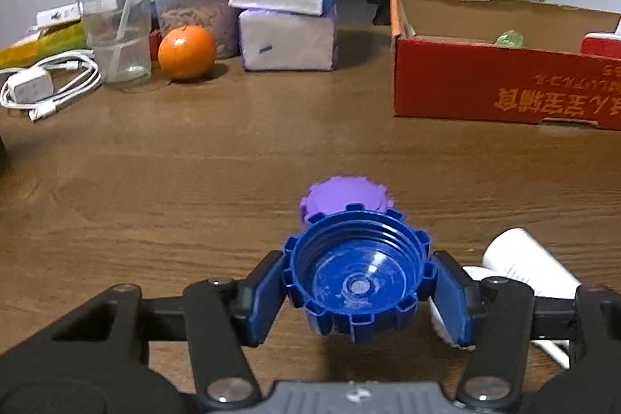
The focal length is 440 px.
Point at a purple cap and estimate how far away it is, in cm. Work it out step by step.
Location: (328, 197)
Edge pixels: (300, 203), (387, 190)
Size in the image = √((387 − 300)² + (203 − 190)²) = 88 px
Real size ≈ 5.1 cm
Depth = focal length × real size ÷ size in the image = 440 × 5.1 ÷ 88 = 25.5 cm
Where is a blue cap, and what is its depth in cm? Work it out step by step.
Location: (361, 271)
Edge pixels: (288, 292), (428, 254)
Size in the image = √((428 − 288)² + (292 − 254)²) = 145 px
Real size ≈ 4.7 cm
Depth = focal length × real size ÷ size in the image = 440 × 4.7 ÷ 145 = 14.3 cm
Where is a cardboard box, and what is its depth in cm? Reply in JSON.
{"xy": [449, 67], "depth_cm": 34.9}
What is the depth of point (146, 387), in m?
0.055
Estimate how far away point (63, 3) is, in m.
2.397
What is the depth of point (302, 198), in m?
0.283
